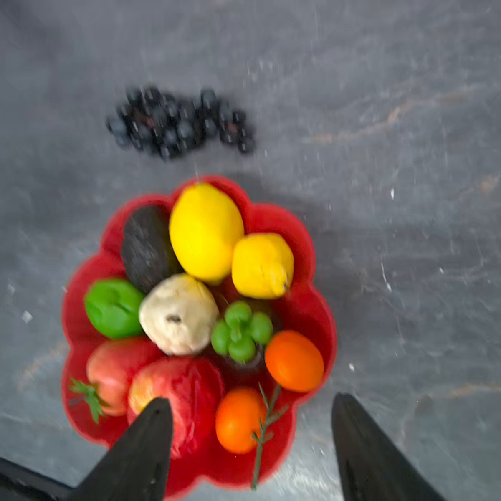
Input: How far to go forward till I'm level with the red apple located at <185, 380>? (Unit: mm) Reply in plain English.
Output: Along the tool axis, the red apple located at <185, 380> sits beyond the tool tip by 85 mm.
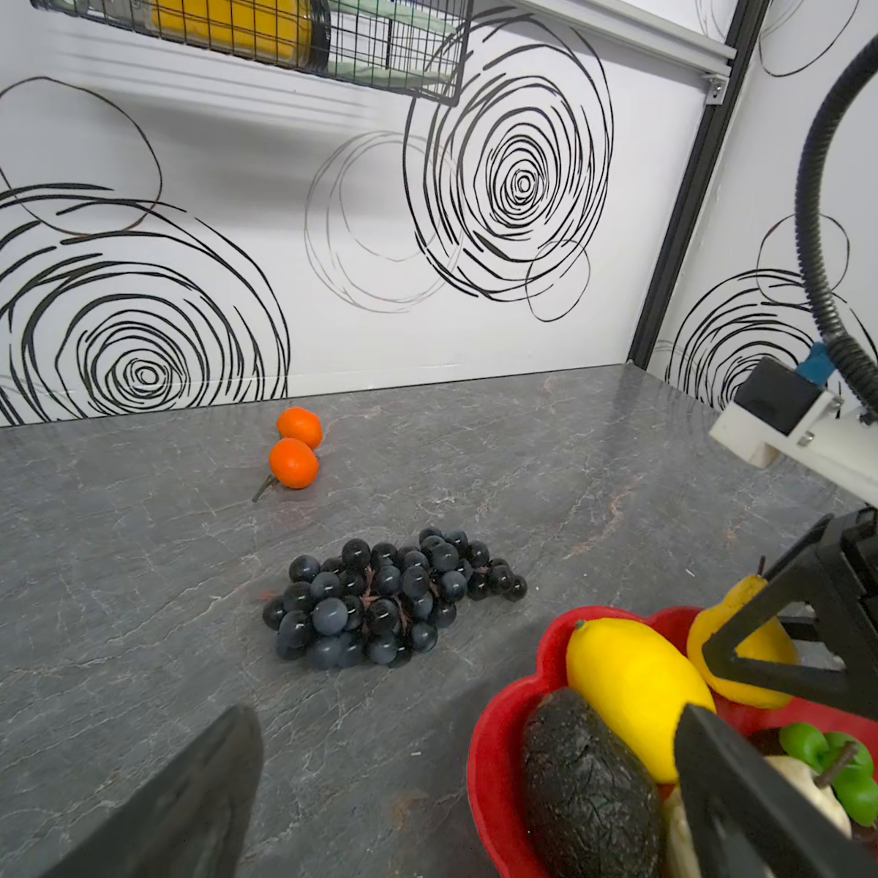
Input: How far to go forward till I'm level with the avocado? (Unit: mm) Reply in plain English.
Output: Along the tool axis, the avocado sits beyond the tool tip by 60 mm.
